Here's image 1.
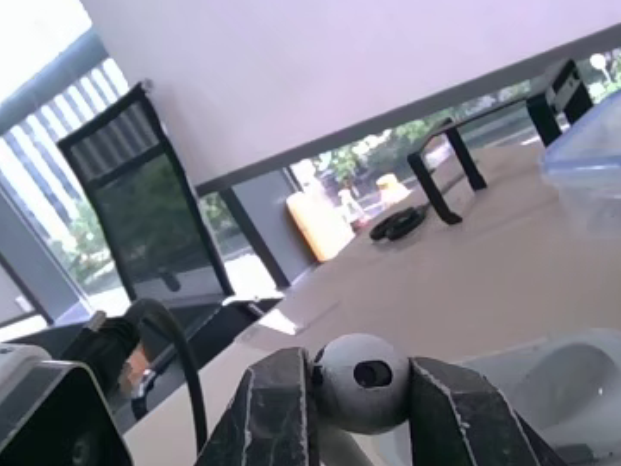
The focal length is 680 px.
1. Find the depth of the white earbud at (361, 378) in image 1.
90 millimetres
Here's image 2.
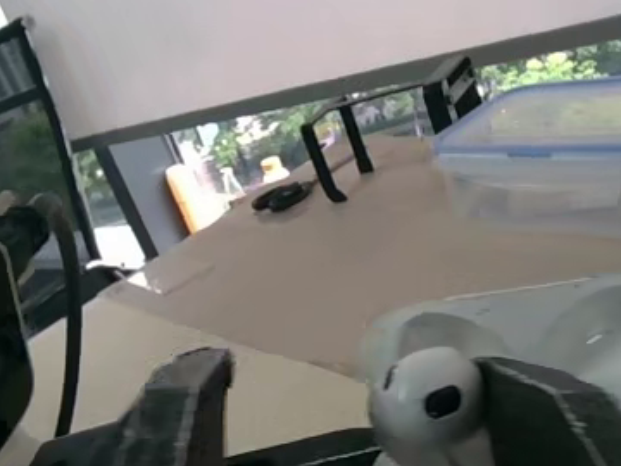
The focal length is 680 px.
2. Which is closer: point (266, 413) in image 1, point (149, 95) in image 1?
point (266, 413) in image 1
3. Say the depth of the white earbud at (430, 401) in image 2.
89 millimetres
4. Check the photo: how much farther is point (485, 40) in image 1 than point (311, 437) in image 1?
818 millimetres
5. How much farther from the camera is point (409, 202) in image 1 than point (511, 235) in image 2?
285 millimetres
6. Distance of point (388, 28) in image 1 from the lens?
985 millimetres
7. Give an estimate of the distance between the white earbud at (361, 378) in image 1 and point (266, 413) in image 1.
19 millimetres
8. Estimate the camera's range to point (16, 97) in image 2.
1314 millimetres
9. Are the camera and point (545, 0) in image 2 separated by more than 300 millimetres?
yes
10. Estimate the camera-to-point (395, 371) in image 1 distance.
90 millimetres
